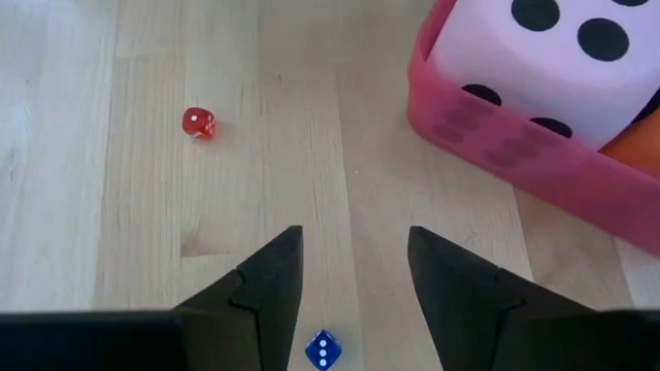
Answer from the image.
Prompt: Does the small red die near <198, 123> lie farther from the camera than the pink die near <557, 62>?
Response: yes

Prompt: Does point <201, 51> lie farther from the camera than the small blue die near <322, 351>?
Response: yes

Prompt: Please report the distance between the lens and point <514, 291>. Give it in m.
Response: 0.065 meters

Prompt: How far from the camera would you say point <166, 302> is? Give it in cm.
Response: 17.7 centimeters

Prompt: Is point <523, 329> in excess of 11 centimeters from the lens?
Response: no

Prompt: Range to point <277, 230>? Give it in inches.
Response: 7.3 inches

